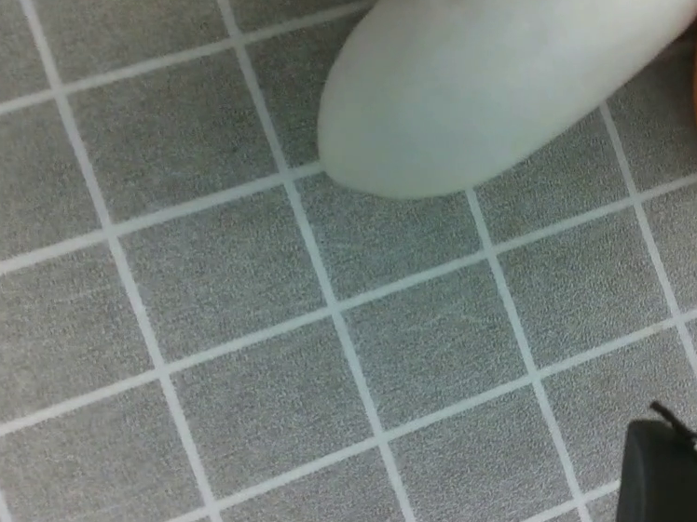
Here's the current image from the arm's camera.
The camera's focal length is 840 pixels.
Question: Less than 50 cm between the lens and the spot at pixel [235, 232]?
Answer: yes

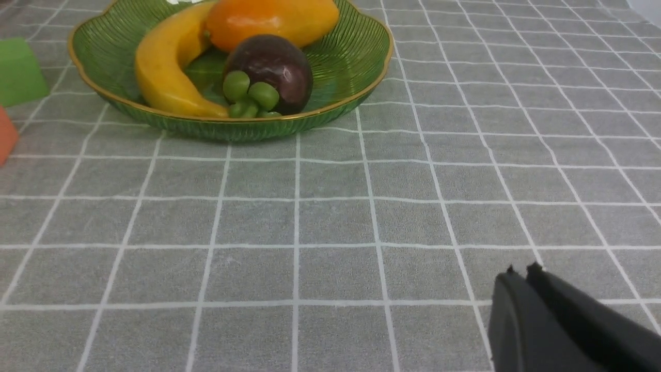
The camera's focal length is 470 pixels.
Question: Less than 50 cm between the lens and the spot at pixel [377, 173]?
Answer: yes

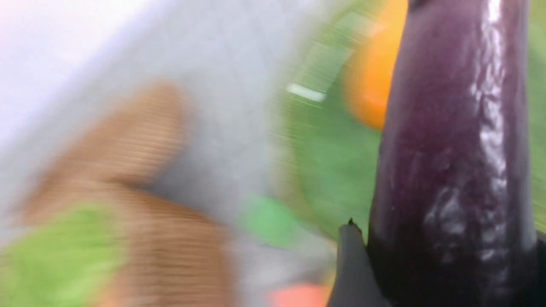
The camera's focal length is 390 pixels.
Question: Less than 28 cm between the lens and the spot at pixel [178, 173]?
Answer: no

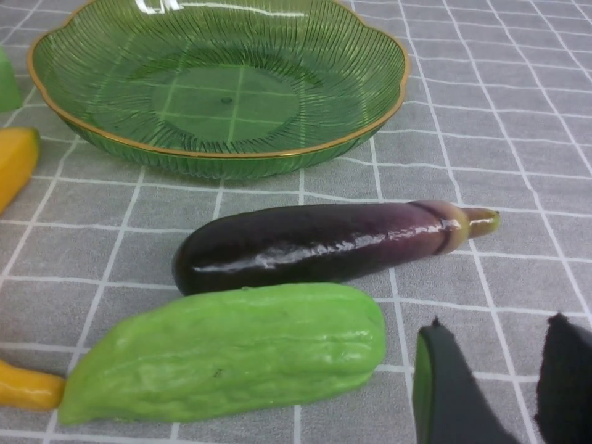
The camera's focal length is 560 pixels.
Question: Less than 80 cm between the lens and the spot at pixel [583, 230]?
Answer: yes

